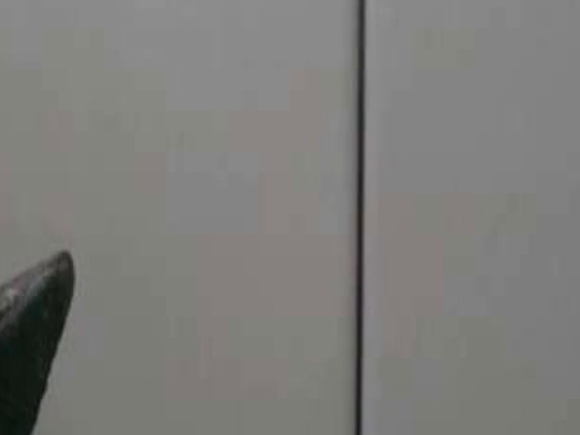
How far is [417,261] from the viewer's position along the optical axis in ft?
2.13

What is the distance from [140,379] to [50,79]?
0.908ft

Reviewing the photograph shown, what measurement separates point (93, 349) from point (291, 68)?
13.32 inches

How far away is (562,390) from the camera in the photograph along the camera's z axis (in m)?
0.64

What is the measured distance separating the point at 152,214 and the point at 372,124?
0.26m

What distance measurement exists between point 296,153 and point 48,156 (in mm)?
290

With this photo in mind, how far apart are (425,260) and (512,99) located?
0.15 meters

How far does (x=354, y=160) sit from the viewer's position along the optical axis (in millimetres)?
652

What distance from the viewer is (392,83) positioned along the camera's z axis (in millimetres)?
637

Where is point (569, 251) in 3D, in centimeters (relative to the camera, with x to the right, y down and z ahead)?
(27.7, 2.6, 61.9)

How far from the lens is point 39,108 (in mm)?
716

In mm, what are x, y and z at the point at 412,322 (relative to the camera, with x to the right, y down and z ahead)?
(128, 84, 658)

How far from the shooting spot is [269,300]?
685 mm

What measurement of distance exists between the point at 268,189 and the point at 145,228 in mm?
146

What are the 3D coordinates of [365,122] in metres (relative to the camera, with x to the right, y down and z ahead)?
(0.077, -0.072, 0.646)

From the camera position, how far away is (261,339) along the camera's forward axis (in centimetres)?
69.2

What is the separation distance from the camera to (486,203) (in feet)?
2.07

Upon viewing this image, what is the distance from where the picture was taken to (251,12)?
658mm
